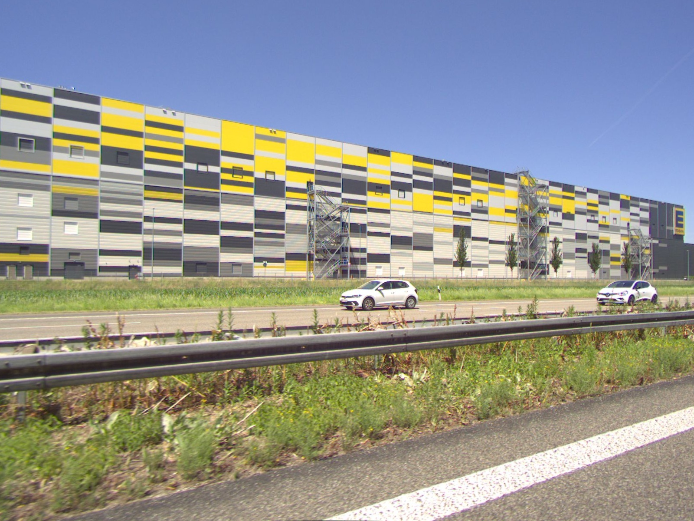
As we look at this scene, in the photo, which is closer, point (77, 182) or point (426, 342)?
point (426, 342)

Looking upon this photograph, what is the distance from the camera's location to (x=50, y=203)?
207 feet

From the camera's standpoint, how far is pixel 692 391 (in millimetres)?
5511

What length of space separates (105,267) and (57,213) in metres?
10.1

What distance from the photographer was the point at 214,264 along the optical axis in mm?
75897

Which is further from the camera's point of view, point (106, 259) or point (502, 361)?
point (106, 259)

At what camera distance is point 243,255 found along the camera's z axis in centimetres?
7879

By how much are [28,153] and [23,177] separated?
3.63m

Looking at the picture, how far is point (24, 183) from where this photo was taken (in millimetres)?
61446

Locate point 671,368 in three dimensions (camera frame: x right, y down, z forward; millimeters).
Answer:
(5081, 1633, 6872)

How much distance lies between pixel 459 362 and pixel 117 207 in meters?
73.4

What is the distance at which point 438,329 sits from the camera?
19.7ft

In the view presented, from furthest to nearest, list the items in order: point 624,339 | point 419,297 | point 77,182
point 77,182
point 419,297
point 624,339

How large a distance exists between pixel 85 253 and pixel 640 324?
73418mm

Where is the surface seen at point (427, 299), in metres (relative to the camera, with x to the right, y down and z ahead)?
(4.10, 1.91, 21.99)

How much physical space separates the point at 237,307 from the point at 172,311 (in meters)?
3.65

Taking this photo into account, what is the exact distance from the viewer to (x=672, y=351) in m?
6.84

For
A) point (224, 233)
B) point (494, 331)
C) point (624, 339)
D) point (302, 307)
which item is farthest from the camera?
point (224, 233)

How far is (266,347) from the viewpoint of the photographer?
4707mm

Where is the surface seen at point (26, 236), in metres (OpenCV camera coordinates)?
(-47.41, -3.36, 61.48)

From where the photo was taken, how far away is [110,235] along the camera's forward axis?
67271mm

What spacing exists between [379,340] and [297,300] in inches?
801

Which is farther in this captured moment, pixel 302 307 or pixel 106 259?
pixel 106 259
